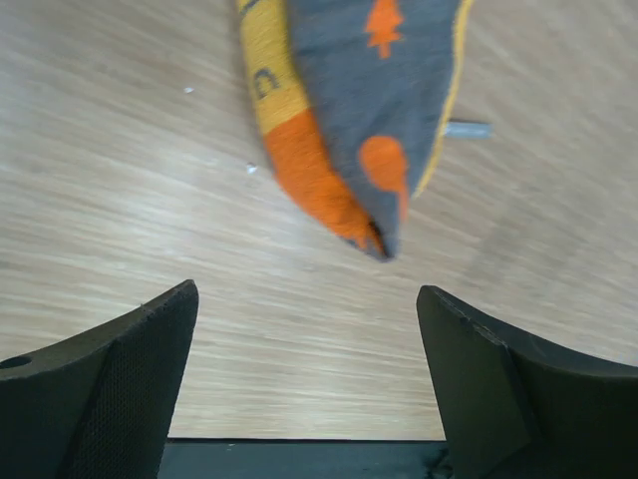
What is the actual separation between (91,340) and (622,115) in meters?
0.464

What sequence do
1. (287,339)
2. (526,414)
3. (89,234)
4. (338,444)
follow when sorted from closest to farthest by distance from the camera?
(526,414), (89,234), (287,339), (338,444)

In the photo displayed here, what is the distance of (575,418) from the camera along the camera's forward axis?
62 mm

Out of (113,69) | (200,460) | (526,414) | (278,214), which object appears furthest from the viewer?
(200,460)

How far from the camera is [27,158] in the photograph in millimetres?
221

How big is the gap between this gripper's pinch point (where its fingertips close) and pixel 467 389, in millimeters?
66

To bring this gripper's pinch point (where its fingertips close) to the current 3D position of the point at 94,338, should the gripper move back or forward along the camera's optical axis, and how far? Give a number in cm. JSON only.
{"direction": "back", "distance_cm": 5.9}

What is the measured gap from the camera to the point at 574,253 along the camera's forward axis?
17.54 inches

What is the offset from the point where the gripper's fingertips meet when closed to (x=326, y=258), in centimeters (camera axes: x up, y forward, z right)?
(0.4, 17.8, 0.9)

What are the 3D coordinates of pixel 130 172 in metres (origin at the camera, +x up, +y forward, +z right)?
(0.044, 0.244, -0.119)

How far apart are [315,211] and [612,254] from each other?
1.416ft

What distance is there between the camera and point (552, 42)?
1.002ft

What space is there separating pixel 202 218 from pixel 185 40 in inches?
4.39

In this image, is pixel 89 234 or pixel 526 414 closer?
pixel 526 414

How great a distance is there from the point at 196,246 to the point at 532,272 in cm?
36.2

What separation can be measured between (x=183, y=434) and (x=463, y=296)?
0.309 m

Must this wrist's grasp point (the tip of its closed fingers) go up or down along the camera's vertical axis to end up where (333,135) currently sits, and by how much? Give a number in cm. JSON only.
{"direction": "up", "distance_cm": 7.8}

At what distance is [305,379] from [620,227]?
40.3cm

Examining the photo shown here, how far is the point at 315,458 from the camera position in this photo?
45.3 centimetres

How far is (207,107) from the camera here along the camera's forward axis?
242 mm

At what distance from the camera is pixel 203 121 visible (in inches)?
9.63

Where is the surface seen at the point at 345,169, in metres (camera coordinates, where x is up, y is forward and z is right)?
(0.041, 0.221, 0.014)

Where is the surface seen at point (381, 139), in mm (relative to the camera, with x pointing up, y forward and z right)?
(61, 235, 37)

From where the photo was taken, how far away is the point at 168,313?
11.8 cm

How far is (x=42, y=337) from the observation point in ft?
0.900

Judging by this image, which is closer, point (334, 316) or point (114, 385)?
point (114, 385)

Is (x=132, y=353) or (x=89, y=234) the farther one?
(x=89, y=234)
